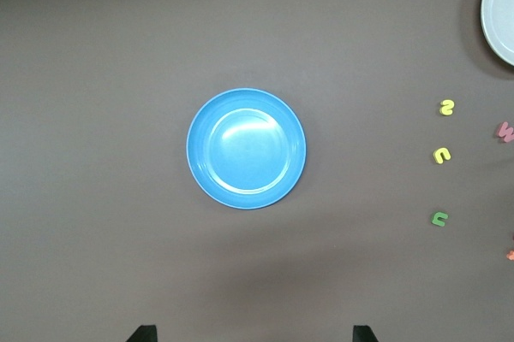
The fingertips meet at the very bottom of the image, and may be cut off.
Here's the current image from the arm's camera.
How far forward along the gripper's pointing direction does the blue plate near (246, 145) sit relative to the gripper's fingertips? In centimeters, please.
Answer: 41.2 centimeters.
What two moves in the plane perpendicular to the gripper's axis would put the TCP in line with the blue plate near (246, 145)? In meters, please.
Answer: Left: 0.042 meters, then up: 0.131 meters.
